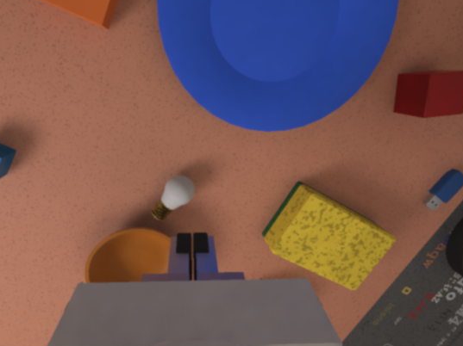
> In the wrist camera, up or down from the end effector centerline, how far is the block at (431, 93)? Tell me briefly.
Just 3.0 inches up.
> What is the forward (approach-axis) distance from the jaw tips to the bulb at (173, 196)? Tell me briefly.
Roughly 2.6 inches.
> Please give the horizontal and the vertical move that line up the jaws with the plate at (276, 30). Answer in a sentence.
Translate 2.5 inches right and 4.7 inches up.
> Give the straight-line distance between the bowl at (128, 256) and the tool tip. Tell me briefly.
approx 4.6 inches
> How far must the end effector move forward until its tips are level with the USB stick at (445, 188)? Tell me briefly.
3.9 inches.
> I want to know the distance between the gripper fingertips and the sponge at (326, 237). Tell me briefly.
5.4 inches away.
